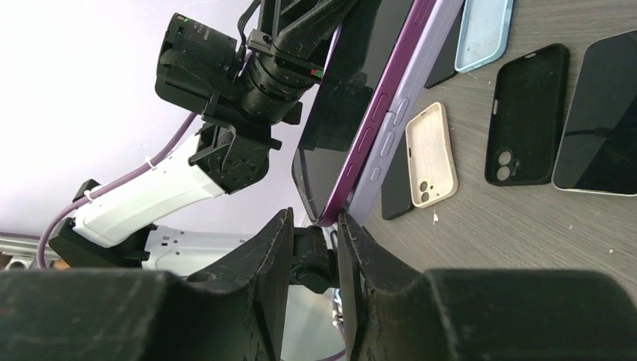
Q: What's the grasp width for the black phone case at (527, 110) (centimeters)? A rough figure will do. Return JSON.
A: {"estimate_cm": 8}
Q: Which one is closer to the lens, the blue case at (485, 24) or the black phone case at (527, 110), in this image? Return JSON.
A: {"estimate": "black phone case"}
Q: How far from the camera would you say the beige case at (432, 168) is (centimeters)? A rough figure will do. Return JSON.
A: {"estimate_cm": 46}
